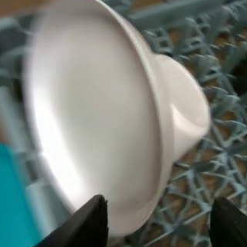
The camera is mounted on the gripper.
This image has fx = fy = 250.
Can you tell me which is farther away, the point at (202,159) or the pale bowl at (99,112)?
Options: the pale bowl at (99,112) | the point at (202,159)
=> the point at (202,159)
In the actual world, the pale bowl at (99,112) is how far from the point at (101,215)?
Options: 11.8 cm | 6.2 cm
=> 11.8 cm
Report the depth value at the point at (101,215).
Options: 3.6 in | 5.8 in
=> 3.6 in
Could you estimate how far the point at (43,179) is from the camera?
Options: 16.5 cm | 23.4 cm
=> 23.4 cm
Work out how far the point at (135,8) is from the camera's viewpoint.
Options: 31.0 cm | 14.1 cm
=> 31.0 cm
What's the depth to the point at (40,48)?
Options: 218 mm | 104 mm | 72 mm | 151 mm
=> 218 mm
